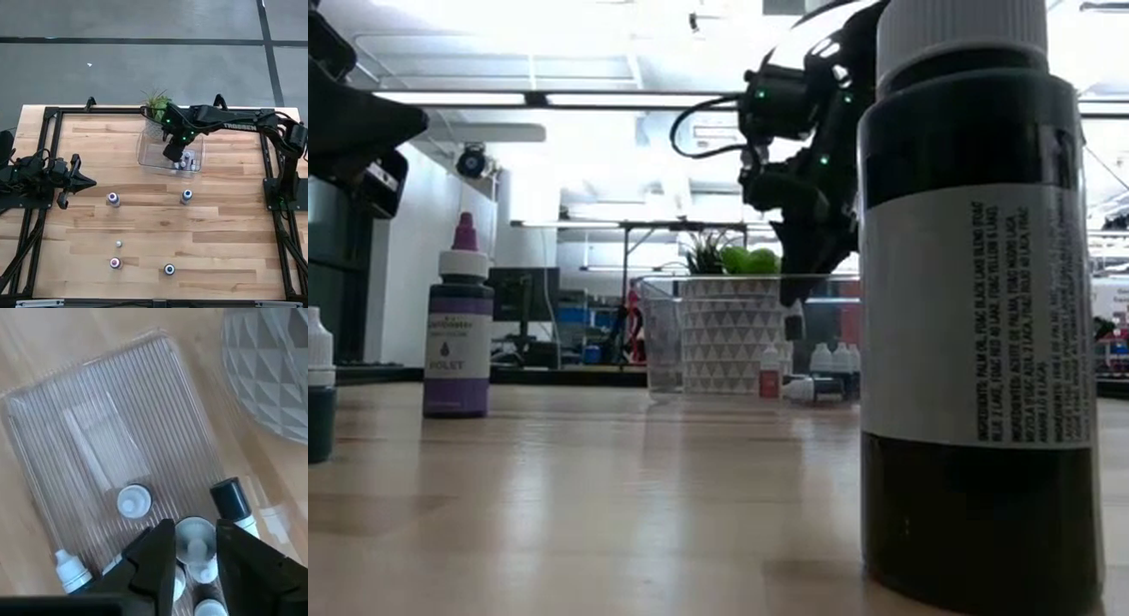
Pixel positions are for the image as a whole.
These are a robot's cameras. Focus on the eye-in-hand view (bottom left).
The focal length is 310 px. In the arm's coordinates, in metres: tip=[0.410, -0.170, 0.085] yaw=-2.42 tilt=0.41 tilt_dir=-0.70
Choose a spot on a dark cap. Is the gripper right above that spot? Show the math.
Dark cap: at (228, 496)
Where the gripper would land: (194, 513)
Offset right in the picture: about 0.020 m
Offset up in the picture: about 0.012 m
Picture right, in the arm's axes = (cos(yaw), sin(yaw)) = (cos(-2.42), sin(-2.42)) = (-0.751, -0.661)
Picture up, in the arm's axes = (-sin(yaw), cos(yaw)) = (0.661, -0.751)
Move = offset right * picture right + offset up * picture up = 0.020 * (-0.751, -0.661) + 0.012 * (0.661, -0.751) = (-0.007, -0.022) m
Target = tip + move = (0.410, -0.170) + (-0.007, -0.022) = (0.403, -0.192) m
Length of the move = sqrt((-0.007)^2 + (-0.022)^2) = 0.023 m
Lined up (within 0.02 m)? 0.023 >= 0.02, so no
